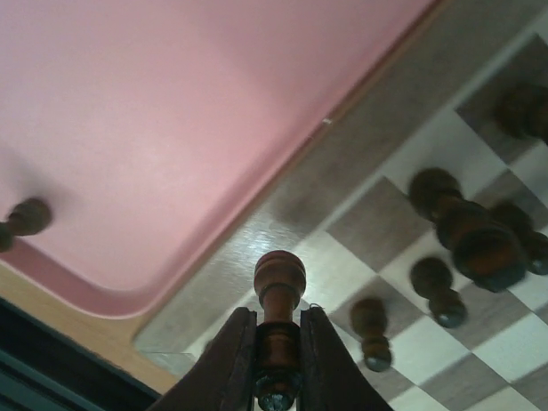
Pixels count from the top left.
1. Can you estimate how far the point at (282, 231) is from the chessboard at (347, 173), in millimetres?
34 millimetres
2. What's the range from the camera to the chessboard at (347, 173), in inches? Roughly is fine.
5 inches
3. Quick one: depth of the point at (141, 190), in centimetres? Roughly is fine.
16 centimetres
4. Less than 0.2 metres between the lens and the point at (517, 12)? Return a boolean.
true
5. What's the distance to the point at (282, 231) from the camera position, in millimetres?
138 millimetres
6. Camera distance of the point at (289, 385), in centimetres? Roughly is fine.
8 centimetres
